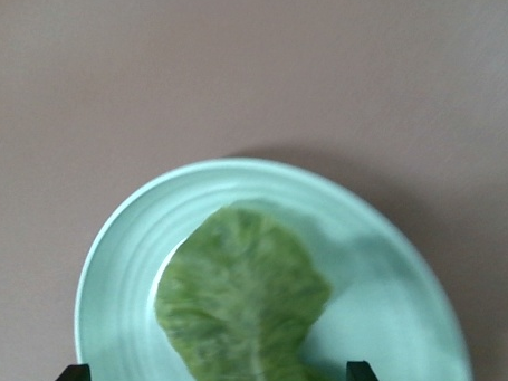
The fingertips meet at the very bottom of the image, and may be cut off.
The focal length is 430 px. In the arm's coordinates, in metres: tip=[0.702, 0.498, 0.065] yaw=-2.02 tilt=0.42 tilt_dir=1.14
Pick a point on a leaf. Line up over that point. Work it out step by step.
Leaf: pixel (243, 318)
Going straight down, the gripper lands at: (260, 329)
Offset right in the image ≈ -0.009 m
Offset up in the image ≈ 0.003 m
Image right, in the arm's axes = (cos(yaw), sin(yaw)) = (cos(-2.02), sin(-2.02)) = (-0.434, -0.901)
Image up, in the arm's axes = (-sin(yaw), cos(yaw)) = (0.901, -0.434)
Move = offset right × image right + offset up × image up = -0.009 × (-0.434, -0.901) + 0.003 × (0.901, -0.434) = (0.007, 0.007) m
Target = tip + move = (0.702, 0.498) + (0.007, 0.007) = (0.709, 0.505) m
Distance to move = √(0.007² + 0.007²) = 0.010 m
Lined up to begin with (within 0.02 m)? 0.010 < 0.02, so yes
